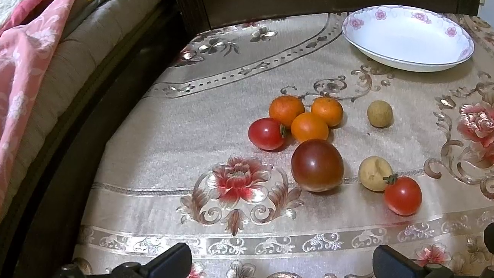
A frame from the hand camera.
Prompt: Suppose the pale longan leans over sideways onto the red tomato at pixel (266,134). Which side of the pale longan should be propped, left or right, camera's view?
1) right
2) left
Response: 2) left

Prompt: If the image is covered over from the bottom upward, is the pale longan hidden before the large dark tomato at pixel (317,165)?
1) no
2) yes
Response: 1) no

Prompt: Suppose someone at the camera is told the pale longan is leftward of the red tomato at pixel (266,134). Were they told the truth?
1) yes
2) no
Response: 2) no

